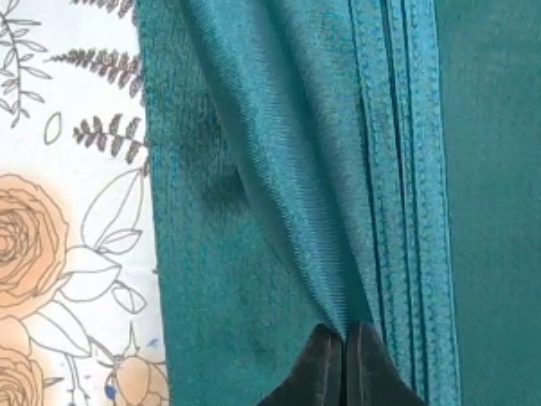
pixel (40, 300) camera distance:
201 millimeters
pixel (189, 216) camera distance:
194 millimeters
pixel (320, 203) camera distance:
173 millimeters
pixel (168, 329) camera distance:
192 millimeters
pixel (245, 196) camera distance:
189 millimeters
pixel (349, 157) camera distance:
179 millimeters
